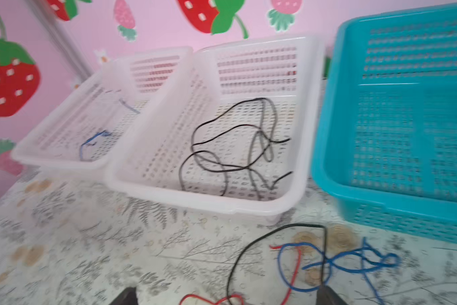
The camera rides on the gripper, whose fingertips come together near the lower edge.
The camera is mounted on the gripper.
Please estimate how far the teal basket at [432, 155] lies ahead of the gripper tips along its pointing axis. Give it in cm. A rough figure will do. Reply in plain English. To be level with the teal basket at [432, 155], the gripper must still advance 23 cm.
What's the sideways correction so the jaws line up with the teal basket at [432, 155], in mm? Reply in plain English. The off-center distance of the teal basket at [432, 155] from the gripper centerline is 281 mm right.
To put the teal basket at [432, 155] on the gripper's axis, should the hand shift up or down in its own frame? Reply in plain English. For pointing at the teal basket at [432, 155], the required vertical shift in gripper coordinates is down.
